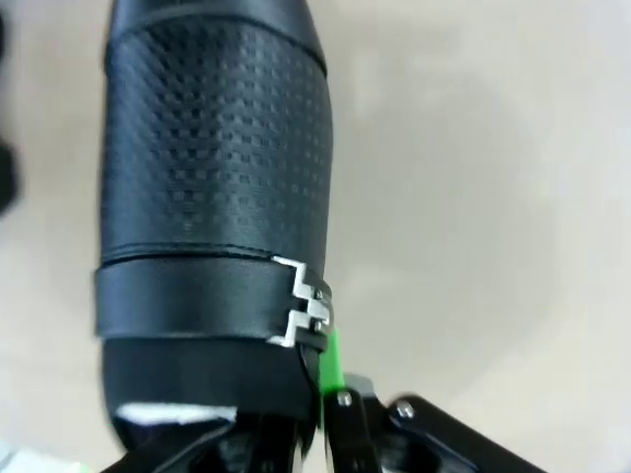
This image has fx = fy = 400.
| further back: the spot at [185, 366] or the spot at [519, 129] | spot at [519, 129] |
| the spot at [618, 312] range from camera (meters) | 0.289 |
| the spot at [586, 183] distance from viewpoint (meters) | 0.250 |
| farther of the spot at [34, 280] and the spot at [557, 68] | spot at [34, 280] |
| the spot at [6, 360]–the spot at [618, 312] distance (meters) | 0.638 |
